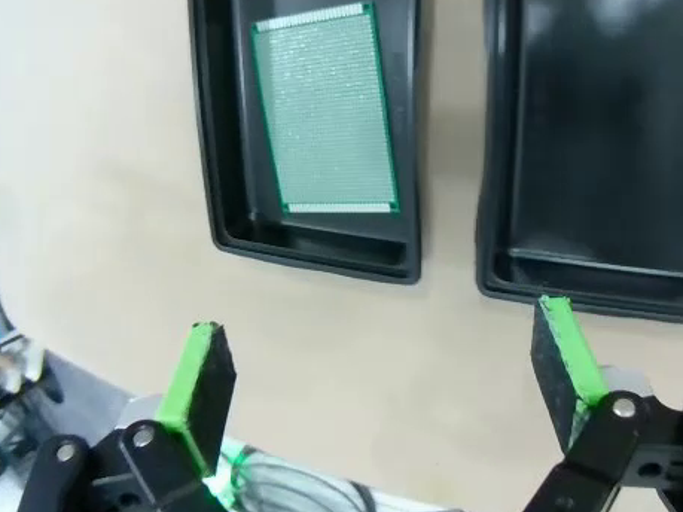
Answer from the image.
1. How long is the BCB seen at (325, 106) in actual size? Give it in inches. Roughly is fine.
approximately 5 in
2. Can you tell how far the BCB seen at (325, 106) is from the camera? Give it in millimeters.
approximately 306 mm
